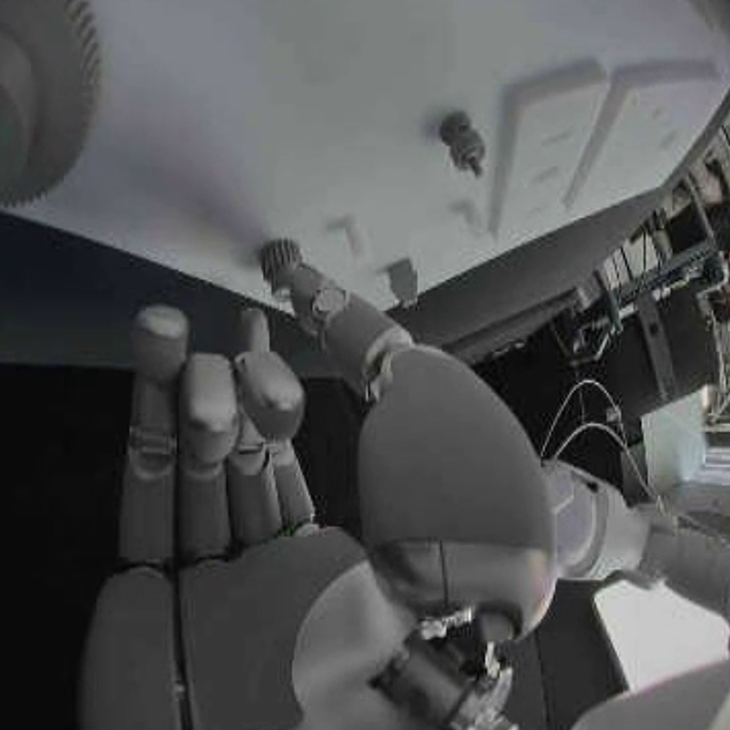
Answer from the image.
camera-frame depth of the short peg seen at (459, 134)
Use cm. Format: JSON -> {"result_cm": 9.3}
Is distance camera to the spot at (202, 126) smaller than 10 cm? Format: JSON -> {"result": true}
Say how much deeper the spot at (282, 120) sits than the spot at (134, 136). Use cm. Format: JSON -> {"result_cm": 2.2}
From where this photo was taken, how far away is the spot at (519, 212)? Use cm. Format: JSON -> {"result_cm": 17.1}
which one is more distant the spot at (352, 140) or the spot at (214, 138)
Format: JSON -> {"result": "spot at (352, 140)"}
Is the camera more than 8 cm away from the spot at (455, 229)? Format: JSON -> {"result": true}
